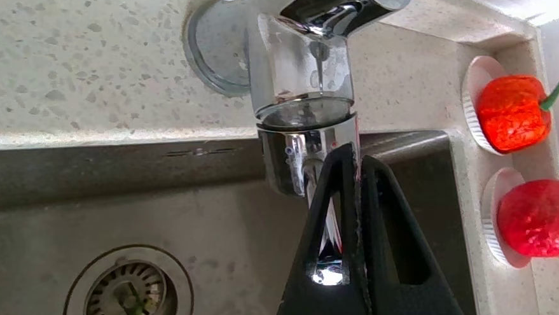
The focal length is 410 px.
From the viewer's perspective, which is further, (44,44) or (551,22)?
(551,22)

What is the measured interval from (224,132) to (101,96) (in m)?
0.061

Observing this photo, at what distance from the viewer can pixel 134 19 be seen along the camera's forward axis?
0.197 metres

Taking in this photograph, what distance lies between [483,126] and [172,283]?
0.350 meters

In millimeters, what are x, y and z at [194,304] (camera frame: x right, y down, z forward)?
(-88, 155, 437)

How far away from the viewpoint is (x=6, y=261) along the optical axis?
0.357 m

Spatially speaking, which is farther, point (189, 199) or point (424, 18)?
point (189, 199)

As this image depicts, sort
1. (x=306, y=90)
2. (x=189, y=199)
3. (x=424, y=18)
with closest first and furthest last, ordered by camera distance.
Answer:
(x=306, y=90)
(x=424, y=18)
(x=189, y=199)

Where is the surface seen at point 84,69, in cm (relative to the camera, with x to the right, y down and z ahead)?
(-8.0, -3.6, 18.1)

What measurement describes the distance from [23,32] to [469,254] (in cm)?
37.7

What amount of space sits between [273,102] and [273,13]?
0.036 meters

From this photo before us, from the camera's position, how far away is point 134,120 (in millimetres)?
190

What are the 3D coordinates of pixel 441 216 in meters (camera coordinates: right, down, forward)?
(0.162, 0.059, 0.395)

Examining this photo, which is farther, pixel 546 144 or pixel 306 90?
pixel 546 144

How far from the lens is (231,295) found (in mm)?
465

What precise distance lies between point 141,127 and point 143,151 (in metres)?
0.032

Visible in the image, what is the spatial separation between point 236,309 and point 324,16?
1.265 ft

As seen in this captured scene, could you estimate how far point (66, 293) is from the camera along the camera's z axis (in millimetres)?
377

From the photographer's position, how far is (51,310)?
36.8 cm

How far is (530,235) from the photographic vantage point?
36.3cm

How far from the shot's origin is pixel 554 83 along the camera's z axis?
414mm

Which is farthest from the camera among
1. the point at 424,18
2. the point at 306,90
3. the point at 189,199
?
the point at 189,199

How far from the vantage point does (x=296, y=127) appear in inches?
6.36
